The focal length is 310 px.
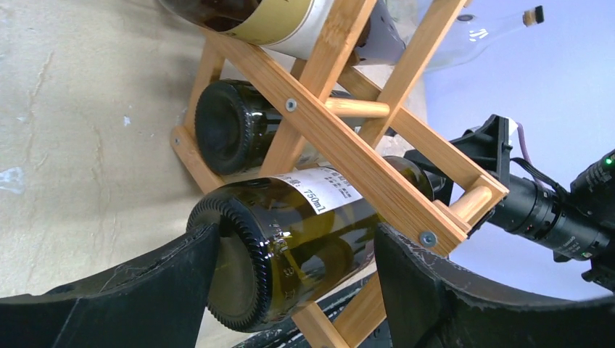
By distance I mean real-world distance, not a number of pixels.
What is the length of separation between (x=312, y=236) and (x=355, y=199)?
0.133 ft

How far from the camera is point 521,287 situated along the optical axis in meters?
0.702

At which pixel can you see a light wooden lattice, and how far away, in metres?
(362, 170), 0.158 metres

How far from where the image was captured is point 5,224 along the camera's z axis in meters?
0.197

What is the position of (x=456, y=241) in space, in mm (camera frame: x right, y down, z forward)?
(63, 28, 136)

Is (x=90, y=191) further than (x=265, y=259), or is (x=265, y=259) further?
(x=90, y=191)

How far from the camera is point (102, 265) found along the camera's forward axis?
23.5 centimetres

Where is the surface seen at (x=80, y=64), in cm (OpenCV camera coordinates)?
(-17.5, -8.5, 23.3)

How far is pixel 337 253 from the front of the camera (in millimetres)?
158

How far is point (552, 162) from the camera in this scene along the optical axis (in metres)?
0.655

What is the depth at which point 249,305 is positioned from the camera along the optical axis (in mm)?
134

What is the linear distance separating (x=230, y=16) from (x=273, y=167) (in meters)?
0.092

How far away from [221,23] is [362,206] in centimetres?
12.0

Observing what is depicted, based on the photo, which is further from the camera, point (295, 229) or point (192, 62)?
point (192, 62)

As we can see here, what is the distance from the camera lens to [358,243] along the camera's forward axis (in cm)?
17.0

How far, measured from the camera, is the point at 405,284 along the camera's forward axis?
0.100m

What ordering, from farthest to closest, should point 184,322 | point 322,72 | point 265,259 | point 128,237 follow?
point 128,237 > point 322,72 > point 265,259 > point 184,322

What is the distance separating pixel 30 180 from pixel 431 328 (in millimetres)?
257
